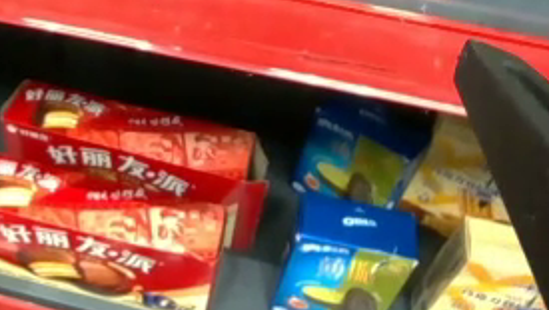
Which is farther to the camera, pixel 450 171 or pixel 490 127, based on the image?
pixel 450 171

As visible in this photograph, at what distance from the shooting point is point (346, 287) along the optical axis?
24.45 inches

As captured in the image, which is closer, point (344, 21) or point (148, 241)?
point (344, 21)

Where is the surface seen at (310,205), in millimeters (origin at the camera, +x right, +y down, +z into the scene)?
(28, 42, 588)

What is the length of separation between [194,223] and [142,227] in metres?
0.044

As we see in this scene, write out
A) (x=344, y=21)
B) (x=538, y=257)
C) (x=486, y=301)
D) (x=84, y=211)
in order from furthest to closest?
(x=486, y=301)
(x=84, y=211)
(x=344, y=21)
(x=538, y=257)

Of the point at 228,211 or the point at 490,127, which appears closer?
the point at 490,127

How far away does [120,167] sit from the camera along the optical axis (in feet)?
1.914

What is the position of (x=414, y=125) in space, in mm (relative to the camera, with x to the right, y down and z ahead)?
(130, -30, 655)

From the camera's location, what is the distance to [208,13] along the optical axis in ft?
0.952

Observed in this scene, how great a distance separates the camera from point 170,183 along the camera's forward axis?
0.588 meters

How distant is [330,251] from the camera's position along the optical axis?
57.8 cm

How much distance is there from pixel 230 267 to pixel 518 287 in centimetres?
26.1

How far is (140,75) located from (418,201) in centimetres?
34.0

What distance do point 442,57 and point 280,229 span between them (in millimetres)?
430

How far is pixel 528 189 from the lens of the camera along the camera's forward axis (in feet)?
0.364

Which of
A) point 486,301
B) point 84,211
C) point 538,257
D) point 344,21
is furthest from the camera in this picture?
point 486,301

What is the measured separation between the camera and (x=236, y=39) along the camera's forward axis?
11.66 inches

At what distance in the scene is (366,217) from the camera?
0.592m

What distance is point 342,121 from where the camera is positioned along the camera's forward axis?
65.9 cm

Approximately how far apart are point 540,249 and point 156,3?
21.7 centimetres

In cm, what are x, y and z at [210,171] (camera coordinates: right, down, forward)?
(-5.8, 1.4, 58.8)
